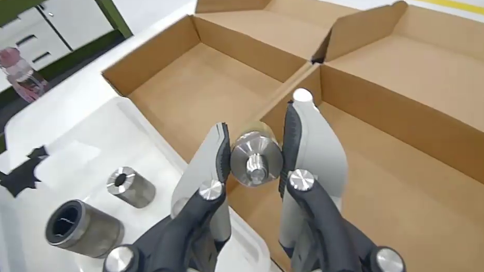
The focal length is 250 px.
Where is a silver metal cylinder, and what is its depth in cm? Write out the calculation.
Location: (126, 183)
Endpoints: (110, 175), (152, 198)
Apparent size = √((152 − 110)² + (198 − 175)²) = 48 px
Actual size ≈ 6.0 cm
Depth = focal length × actual size ÷ apparent size = 250 × 6.0 ÷ 48 = 31.2 cm
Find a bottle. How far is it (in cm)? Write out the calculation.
Location: (26, 82)
Endpoints: (9, 82), (29, 64)
Apparent size = √((29 − 9)² + (82 − 64)²) = 27 px
Actual size ≈ 9.1 cm
Depth = focal length × actual size ÷ apparent size = 250 × 9.1 ÷ 27 = 84.3 cm
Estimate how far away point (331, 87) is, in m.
0.339
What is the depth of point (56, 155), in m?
0.311
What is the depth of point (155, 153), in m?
0.385
